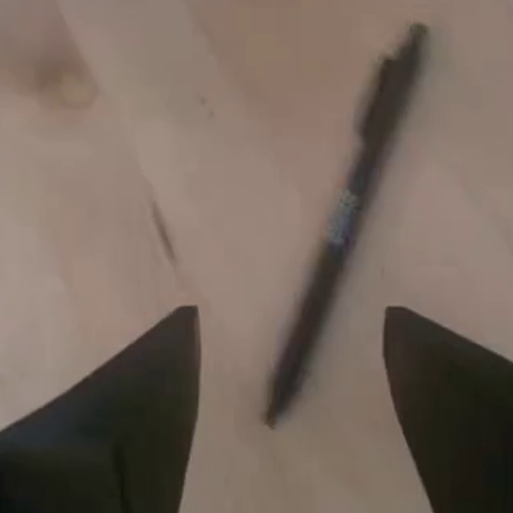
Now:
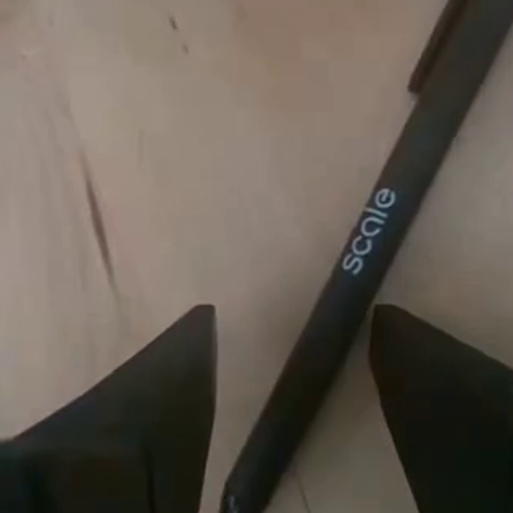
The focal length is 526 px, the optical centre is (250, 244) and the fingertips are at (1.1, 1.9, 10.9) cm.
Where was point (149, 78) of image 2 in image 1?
[189, 140]
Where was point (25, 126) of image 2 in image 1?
[109, 177]
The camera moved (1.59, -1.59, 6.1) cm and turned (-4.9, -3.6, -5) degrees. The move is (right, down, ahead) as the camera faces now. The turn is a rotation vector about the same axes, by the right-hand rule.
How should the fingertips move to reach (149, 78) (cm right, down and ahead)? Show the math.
Match in image 1: (189, 140)
Lens distortion: small
With the camera's turn undone = (189, 140) rotated by (4.9, 3.6, 5) degrees = (233, 89)
Shift in x = 233 - 149 = 84 px
Pixels from centre = 233 - 250 = -17 px
Depth = (focal length * move right - pixels from centre * move ahead) / shift = (526 * 1.59 - (-17) * 6.1) / 84 = (836.34 - (-103.7)) / 84 = 940.04 / 84 = 11.2 cm
Right of the camera = (x - centre x) * depth / focal length = (149 - 250) * 11.2 / 526 = -2.2 cm
Down from the camera = (y - centre y) * depth / focal length = (78 - 244) * 11.2 / 526 = -3.5 cm
Offset = (right, down, depth) - fingertips = (-2.2, -3.5, 11.2) - (1.1, 1.9, 10.9) = (-3.3, -5.4, 0.3) cm
Would the fingertips close on that exact spot? no
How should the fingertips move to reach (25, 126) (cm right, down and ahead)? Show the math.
Match in image 1: (109, 177)
Lens distortion: small
With the camera's turn undone = (109, 177) rotated by (4.9, 3.6, 5) degrees = (150, 121)
Shift in x = 150 - 25 = 125 px
Pixels from centre = 150 - 250 = -100 px
Depth = (focal length * move right - pixels from centre * move ahead) / shift = (526 * 1.59 - (-100) * 6.1) / 125 = (836.34 - (-610)) / 125 = 1446.34 / 125 = 11.6 cm
Right of the camera = (x - centre x) * depth / focal length = (25 - 250) * 11.6 / 526 = -5.0 cm
Down from the camera = (y - centre y) * depth / focal length = (126 - 244) * 11.6 / 526 = -2.6 cm
Offset = (right, down, depth) - fingertips = (-5.0, -2.6, 11.6) - (1.1, 1.9, 10.9) = (-6.1, -4.5, 0.7) cm
Would the fingertips close on that exact spot? no
